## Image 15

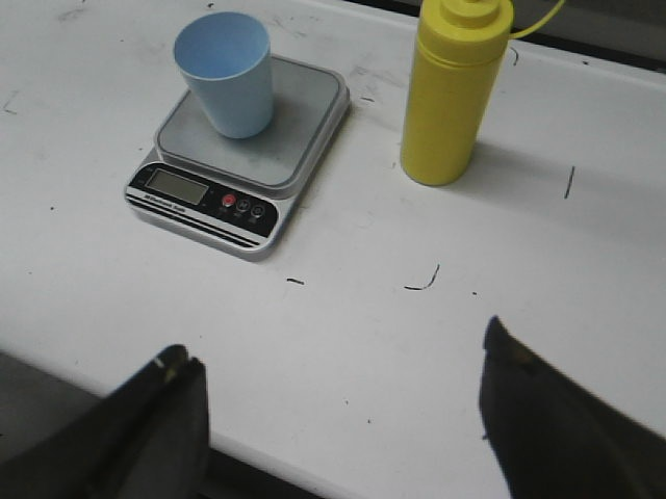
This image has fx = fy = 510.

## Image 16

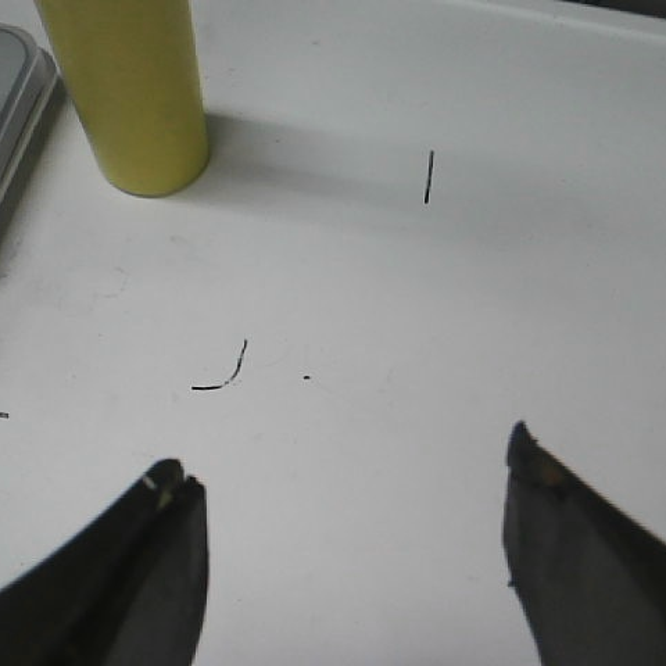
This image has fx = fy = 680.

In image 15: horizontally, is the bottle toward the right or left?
right
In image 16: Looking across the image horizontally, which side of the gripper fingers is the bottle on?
left
